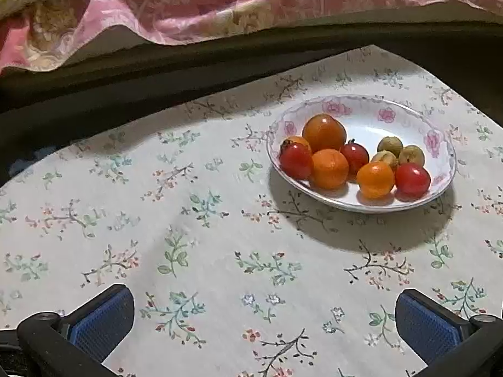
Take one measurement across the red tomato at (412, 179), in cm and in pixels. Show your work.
True size ~ 3.2 cm
Endpoints: (395, 177), (430, 183)
Size in the image = sqrt((430 - 395)**2 + (183 - 177)**2) = 36 px
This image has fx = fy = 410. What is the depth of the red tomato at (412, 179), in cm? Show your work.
Distance from the camera = focal length * true size / size in the image = 410 * 3.2 / 36 = 36.4 cm
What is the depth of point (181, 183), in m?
0.376
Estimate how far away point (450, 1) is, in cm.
54.3
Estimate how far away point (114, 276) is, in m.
0.291
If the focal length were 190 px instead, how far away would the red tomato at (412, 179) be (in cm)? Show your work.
Distance from the camera = focal length * true size / size in the image = 190 * 3.2 / 36 = 16.9 cm
